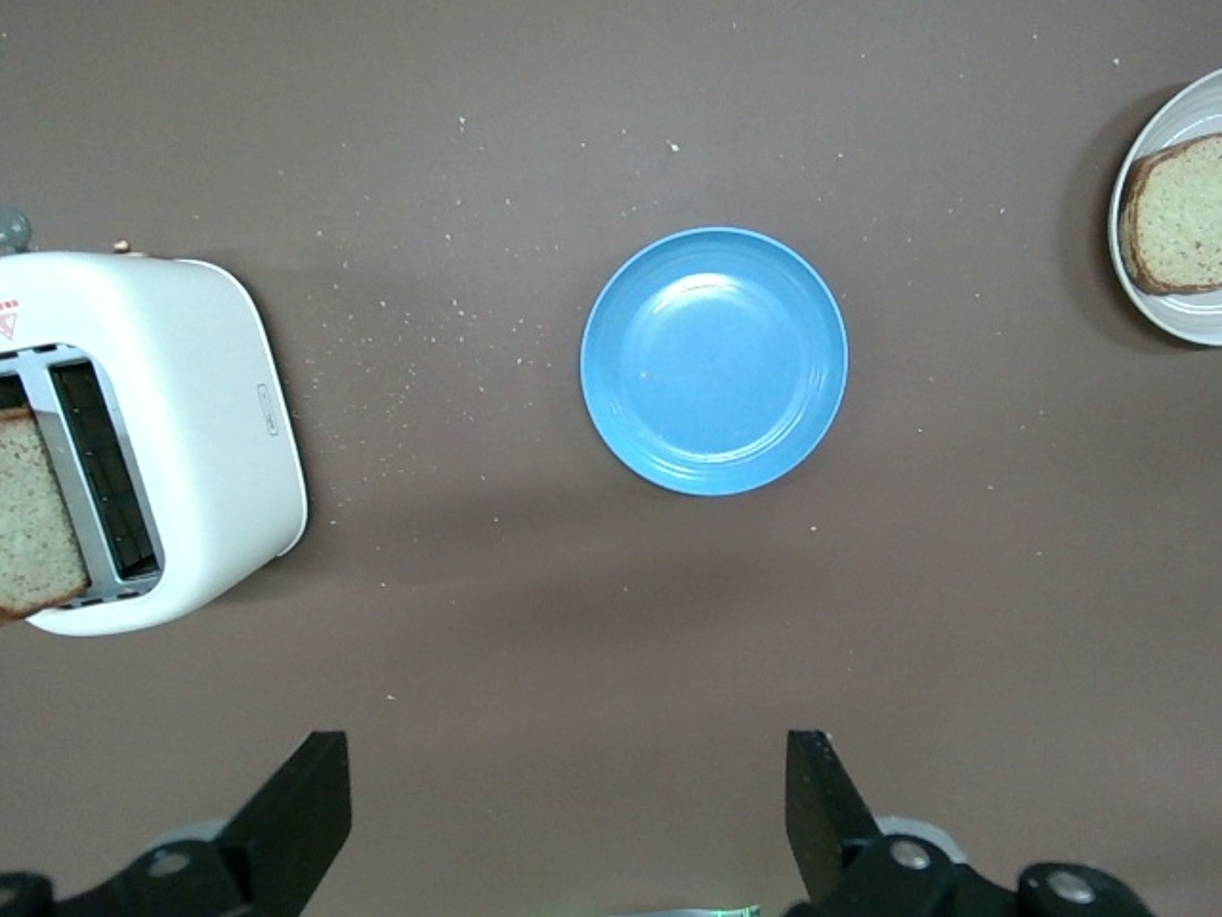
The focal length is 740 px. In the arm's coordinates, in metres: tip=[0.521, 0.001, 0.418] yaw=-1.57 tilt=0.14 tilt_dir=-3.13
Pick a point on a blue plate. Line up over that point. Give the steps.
Blue plate: pixel (715, 348)
Where the gripper would land: (601, 428)
Gap right in the image ≈ 0.086 m
Gap up in the image ≈ 0.056 m
Image right, in the arm's axes = (cos(yaw), sin(yaw)) = (cos(-1.57), sin(-1.57)) = (0.001, -1.000)
Image up, in the arm's axes = (-sin(yaw), cos(yaw)) = (1.000, 0.001)
Move = gap right × image right + gap up × image up = 0.086 × (0.001, -1.000) + 0.056 × (1.000, 0.001) = (0.056, -0.086) m
Goal = tip + move = (0.521, 0.001) + (0.056, -0.086) = (0.577, -0.085) m
Length of the move = √(0.056² + (-0.086)²) = 0.103 m
Already lined up (within 0.02 m)? 0.103 ≥ 0.02, so no
